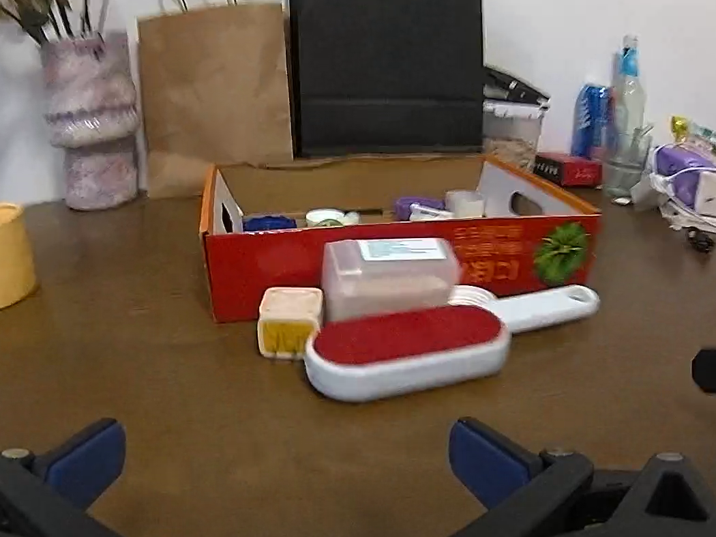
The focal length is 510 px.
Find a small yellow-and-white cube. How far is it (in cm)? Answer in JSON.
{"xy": [288, 323], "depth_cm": 31.7}
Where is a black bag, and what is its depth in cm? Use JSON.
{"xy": [387, 53], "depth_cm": 59.5}
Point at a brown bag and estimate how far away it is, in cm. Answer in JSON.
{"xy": [217, 94], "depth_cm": 64.3}
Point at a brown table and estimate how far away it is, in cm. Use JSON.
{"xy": [155, 387], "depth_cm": 30.8}
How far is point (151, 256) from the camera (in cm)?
49.8
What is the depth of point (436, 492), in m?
0.225
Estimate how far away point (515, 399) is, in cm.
28.2
